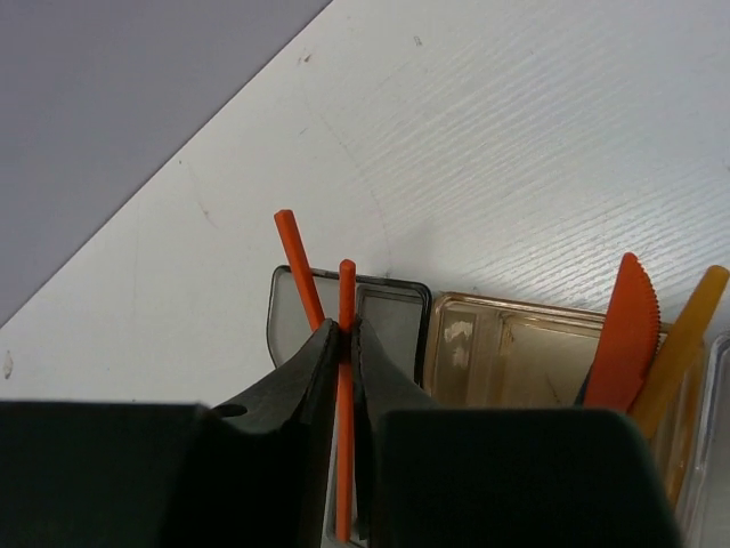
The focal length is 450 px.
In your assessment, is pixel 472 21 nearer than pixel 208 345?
Yes

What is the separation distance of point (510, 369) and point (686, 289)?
0.078 m

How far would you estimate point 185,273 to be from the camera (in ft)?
1.140

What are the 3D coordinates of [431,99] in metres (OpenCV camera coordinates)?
(0.036, -0.097, 0.240)

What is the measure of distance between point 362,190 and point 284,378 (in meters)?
0.183

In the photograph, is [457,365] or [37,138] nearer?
[457,365]

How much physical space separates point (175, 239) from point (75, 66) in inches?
5.22

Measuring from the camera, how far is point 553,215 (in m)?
0.203

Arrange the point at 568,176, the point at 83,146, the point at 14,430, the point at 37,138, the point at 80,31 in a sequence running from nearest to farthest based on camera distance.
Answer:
the point at 14,430
the point at 568,176
the point at 80,31
the point at 37,138
the point at 83,146

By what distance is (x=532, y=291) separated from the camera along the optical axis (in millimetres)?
206

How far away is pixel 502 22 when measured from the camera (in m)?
0.221

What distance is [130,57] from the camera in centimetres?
27.8

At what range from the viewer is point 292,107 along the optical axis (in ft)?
0.968

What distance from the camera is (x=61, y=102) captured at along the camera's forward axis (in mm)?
291

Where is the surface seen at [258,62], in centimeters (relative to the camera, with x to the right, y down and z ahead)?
(-7.5, -15.3, 31.1)

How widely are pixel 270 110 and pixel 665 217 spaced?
243mm

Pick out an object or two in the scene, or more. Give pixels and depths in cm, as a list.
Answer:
- grey bin [394,306]: 16.7 cm
- orange stick [346,291]: 14.4 cm

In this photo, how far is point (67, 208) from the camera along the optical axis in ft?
1.275
